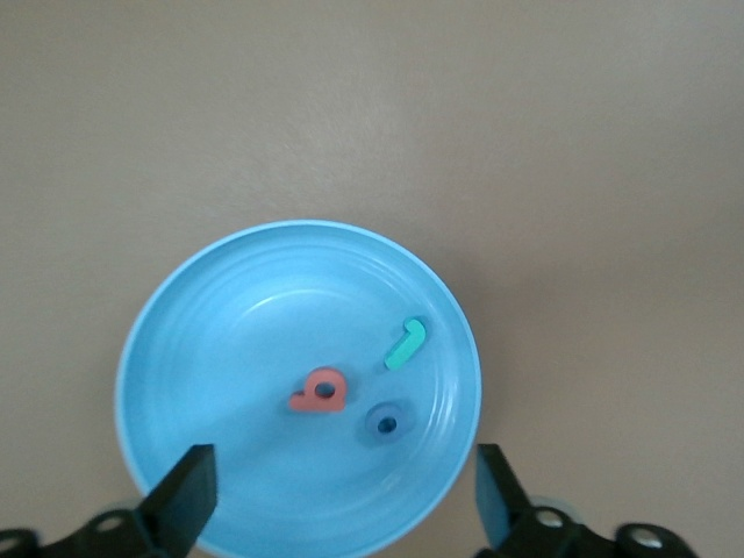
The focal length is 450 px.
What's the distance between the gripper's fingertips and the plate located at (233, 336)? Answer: It measures 12 cm.
